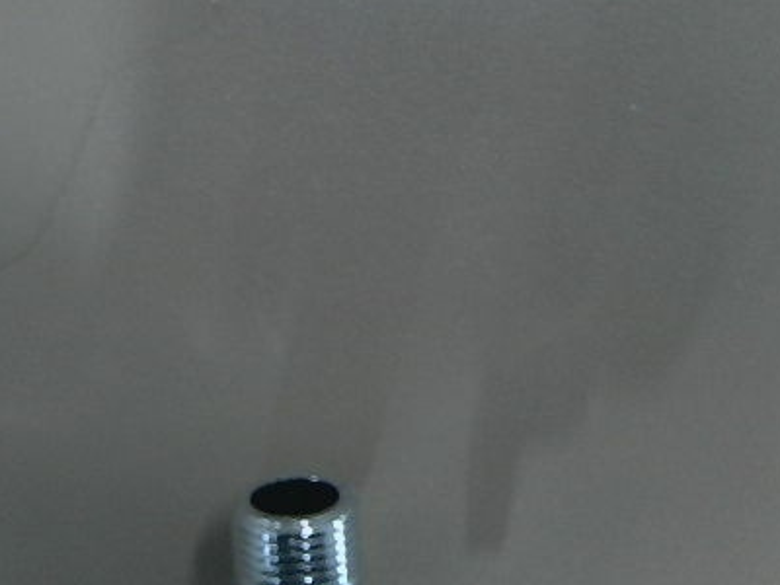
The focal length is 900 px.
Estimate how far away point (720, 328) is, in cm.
17.5
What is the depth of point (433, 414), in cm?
17.6
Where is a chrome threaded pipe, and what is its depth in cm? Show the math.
Position in the image: (297, 519)
Edges: (234, 569), (357, 569)
Size in pixels = 357 - 234 = 123 px
Real size ≈ 2.0 cm
Distance = focal length * real size / size in pixels = 900 * 2.0 / 123 = 14.6 cm
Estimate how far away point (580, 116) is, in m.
0.17
